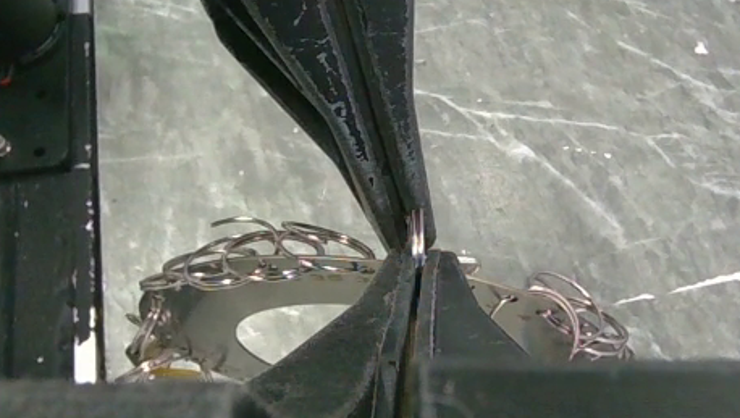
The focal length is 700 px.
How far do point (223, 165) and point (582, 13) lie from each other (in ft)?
0.950

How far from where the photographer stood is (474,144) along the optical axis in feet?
1.513

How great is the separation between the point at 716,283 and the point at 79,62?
1.408 feet

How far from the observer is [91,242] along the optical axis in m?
0.416

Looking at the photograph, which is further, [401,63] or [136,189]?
[136,189]

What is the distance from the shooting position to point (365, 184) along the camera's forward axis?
155mm

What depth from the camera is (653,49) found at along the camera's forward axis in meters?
0.508

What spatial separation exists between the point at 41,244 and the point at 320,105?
320mm

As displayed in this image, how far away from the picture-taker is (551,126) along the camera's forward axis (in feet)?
1.547

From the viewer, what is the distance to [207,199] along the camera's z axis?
43.2 centimetres

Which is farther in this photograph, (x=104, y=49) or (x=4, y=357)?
(x=104, y=49)

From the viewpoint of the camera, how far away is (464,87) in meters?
0.480

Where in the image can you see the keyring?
(227, 310)

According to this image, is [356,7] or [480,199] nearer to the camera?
[356,7]

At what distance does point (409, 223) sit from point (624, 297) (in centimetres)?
30.4

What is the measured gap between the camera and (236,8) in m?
0.165

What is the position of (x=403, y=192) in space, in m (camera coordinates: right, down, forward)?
(0.008, -0.004, 0.158)

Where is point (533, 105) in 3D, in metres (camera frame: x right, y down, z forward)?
(0.115, -0.072, 0.478)
